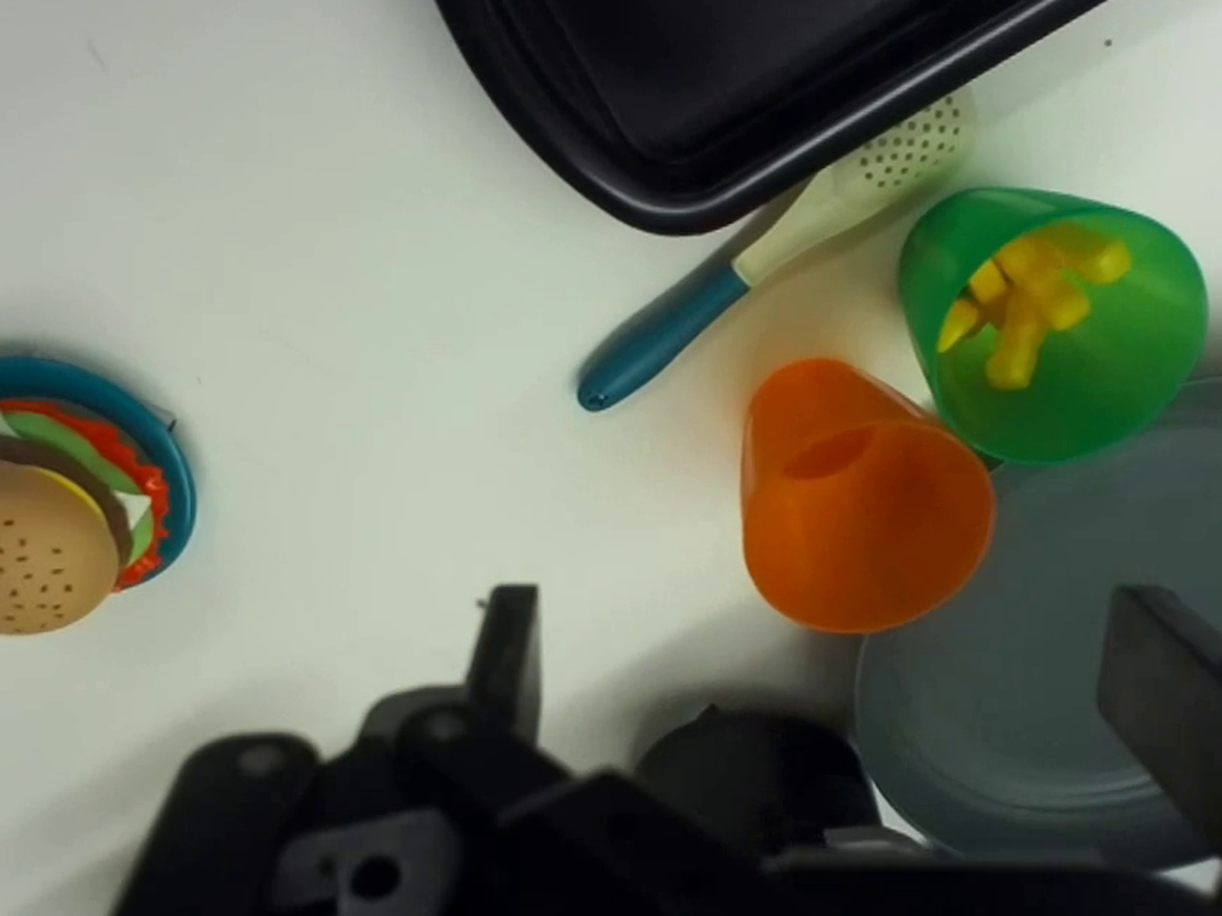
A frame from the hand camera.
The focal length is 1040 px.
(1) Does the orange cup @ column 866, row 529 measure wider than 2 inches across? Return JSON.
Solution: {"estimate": true}
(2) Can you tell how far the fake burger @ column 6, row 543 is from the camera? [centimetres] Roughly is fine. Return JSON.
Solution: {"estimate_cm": 32}
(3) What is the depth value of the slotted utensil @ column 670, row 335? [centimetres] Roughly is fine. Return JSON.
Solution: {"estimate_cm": 36}
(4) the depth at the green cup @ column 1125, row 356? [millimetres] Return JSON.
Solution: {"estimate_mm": 324}
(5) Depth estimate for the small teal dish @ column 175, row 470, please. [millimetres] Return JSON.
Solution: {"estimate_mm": 376}
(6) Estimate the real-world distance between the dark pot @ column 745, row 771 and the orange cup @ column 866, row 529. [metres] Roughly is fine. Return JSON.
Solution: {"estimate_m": 0.11}
